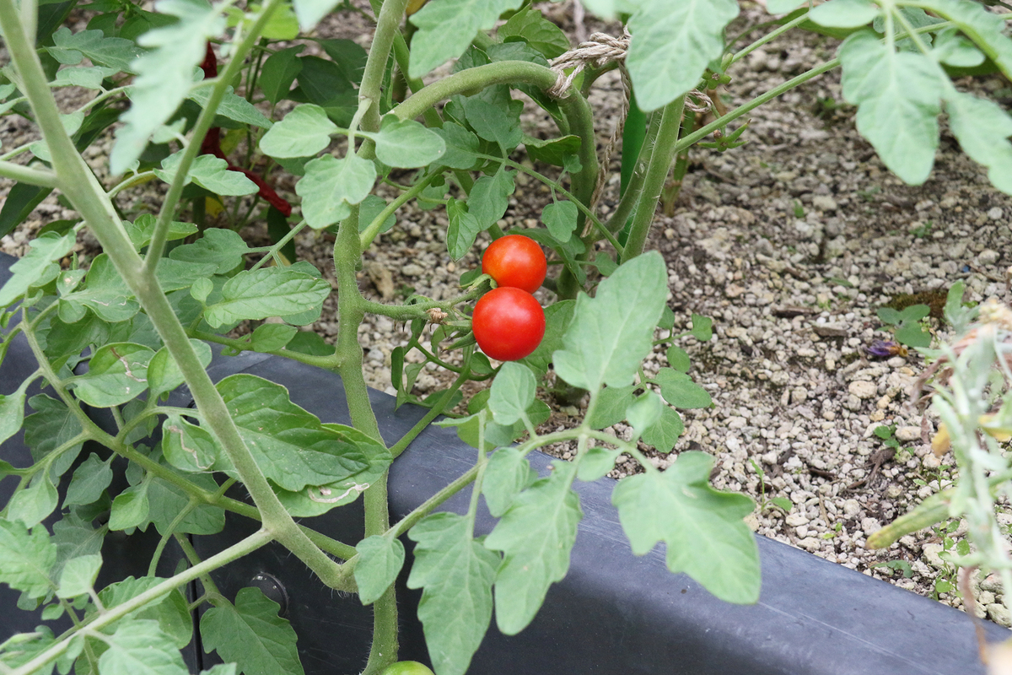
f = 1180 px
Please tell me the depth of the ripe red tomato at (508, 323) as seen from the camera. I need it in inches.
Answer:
16.8 inches.
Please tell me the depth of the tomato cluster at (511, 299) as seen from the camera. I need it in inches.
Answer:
16.9 inches.
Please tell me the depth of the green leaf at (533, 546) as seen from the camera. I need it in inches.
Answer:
12.7 inches.
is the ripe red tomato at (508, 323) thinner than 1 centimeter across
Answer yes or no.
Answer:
No
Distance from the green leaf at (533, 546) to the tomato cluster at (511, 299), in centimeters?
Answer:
~12.9 centimeters
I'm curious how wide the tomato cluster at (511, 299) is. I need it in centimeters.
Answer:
Close to 2.2 centimeters.
